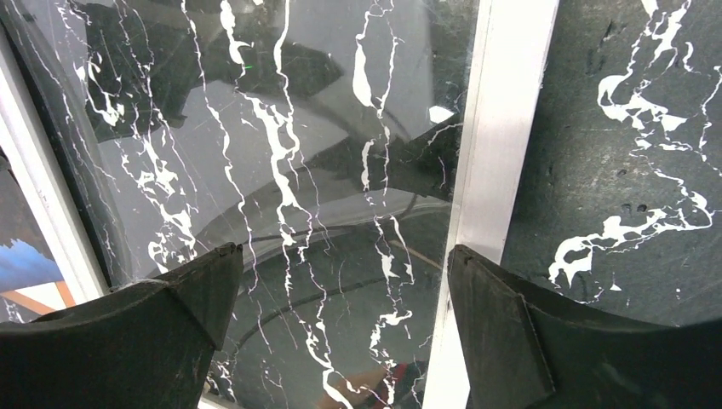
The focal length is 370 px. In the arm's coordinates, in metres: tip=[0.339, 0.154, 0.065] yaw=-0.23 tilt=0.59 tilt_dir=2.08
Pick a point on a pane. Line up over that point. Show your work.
Pane: at (254, 118)
Going straight down, the gripper lands at: (385, 202)
Offset right in the picture ~ -0.075 m
Offset up in the picture ~ 0.037 m
Picture right, in the arm's axes = (cos(yaw), sin(yaw)) = (cos(-0.23), sin(-0.23)) = (0.974, -0.228)
Picture up, in the arm's axes = (-sin(yaw), cos(yaw)) = (0.228, 0.974)
Move = offset right * picture right + offset up * picture up = -0.075 * (0.974, -0.228) + 0.037 * (0.228, 0.974) = (-0.065, 0.053) m
New position = tip + move = (0.339, 0.154) + (-0.065, 0.053) = (0.274, 0.207) m
Length of the move = sqrt((-0.065)**2 + 0.053**2) = 0.084 m
Already lined up (within 0.02 m)? 0.084 >= 0.02, so no
